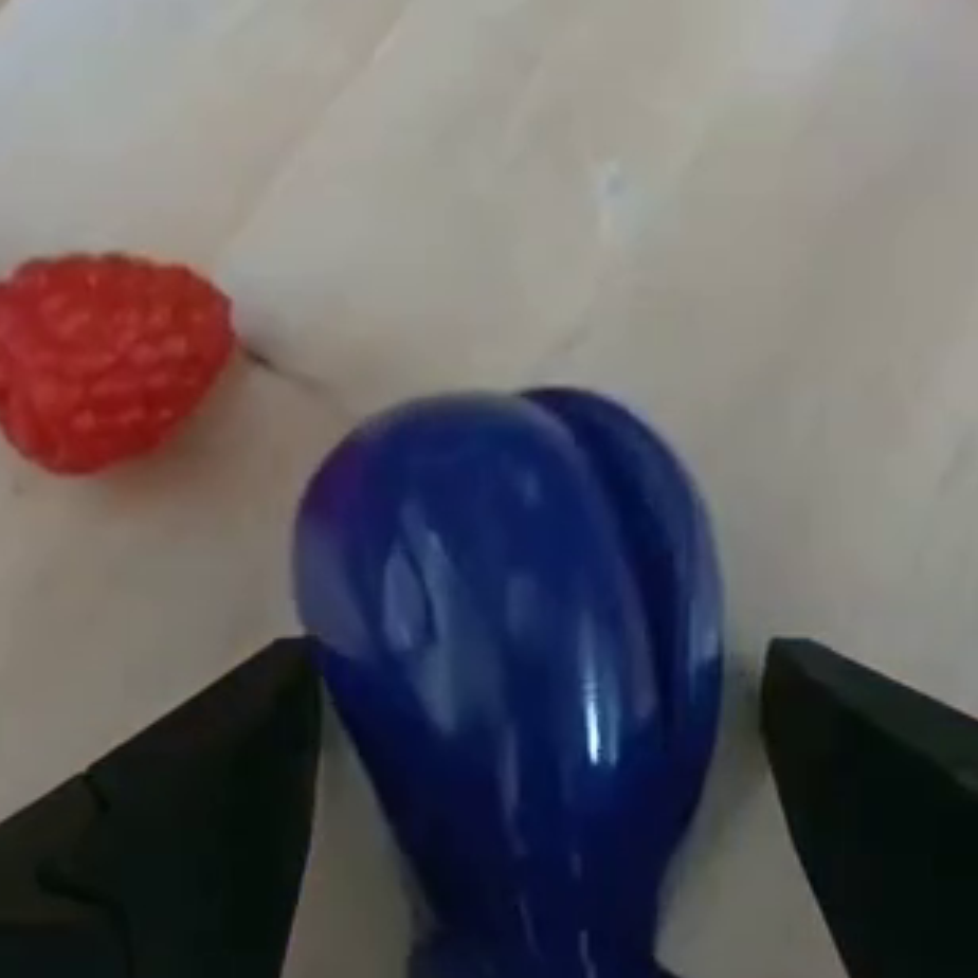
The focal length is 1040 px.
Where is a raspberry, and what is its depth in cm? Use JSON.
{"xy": [100, 331], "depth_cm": 10.5}
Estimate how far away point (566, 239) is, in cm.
12.6
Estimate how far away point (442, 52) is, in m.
0.133
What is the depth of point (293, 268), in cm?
12.5
